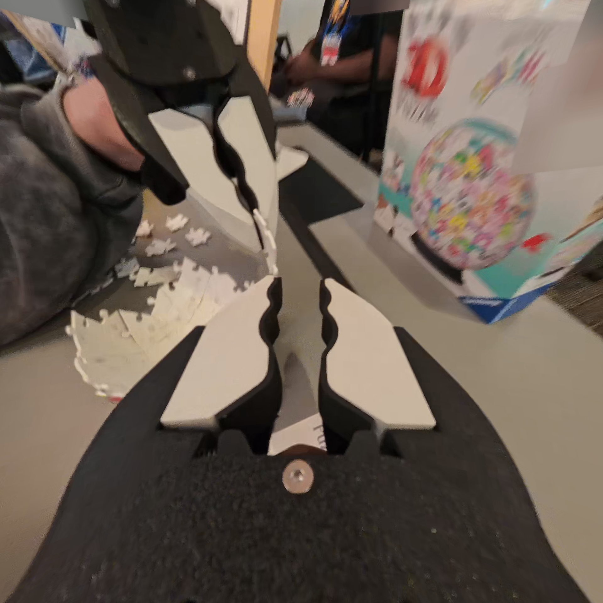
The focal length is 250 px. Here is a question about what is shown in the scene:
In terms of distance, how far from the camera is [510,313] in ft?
0.754

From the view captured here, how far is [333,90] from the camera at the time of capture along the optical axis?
0.973m

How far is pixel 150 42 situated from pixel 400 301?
26.2 cm

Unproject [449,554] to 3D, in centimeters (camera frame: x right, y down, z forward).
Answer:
(2.4, 4.0, 4.0)

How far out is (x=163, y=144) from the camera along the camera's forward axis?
0.140 meters

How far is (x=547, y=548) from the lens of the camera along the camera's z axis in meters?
0.044

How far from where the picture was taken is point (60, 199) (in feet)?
0.707

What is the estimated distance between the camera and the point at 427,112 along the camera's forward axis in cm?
21.3

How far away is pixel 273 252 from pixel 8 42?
2.519 meters

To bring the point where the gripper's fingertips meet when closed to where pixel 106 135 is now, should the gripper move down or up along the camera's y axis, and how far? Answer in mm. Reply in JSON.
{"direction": "up", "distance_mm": 113}

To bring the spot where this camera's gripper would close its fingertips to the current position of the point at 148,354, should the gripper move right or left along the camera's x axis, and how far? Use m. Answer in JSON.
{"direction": "left", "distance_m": 0.131}

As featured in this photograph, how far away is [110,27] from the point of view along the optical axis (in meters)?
0.127

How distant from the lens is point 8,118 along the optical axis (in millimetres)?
196

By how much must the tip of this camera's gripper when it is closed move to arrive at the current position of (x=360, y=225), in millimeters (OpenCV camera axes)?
(81, -93, 202)

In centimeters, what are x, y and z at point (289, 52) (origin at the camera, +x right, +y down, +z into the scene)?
(-13.1, -262.8, 266.8)

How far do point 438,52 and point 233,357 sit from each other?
0.848 feet

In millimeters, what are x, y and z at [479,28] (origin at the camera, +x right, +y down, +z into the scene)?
(111, -171, 158)

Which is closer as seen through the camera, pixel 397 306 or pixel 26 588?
pixel 26 588

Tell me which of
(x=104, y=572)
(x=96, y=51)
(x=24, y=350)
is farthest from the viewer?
(x=96, y=51)

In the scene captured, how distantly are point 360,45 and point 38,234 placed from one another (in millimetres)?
1249

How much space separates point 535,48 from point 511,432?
238 mm

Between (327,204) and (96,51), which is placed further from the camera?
(96,51)

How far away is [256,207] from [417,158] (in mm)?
176

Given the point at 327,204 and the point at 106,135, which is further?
the point at 327,204

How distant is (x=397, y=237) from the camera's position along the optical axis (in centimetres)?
31.4

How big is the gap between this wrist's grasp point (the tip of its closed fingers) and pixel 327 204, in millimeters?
278

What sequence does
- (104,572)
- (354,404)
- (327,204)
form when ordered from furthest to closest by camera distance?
(327,204) > (354,404) > (104,572)
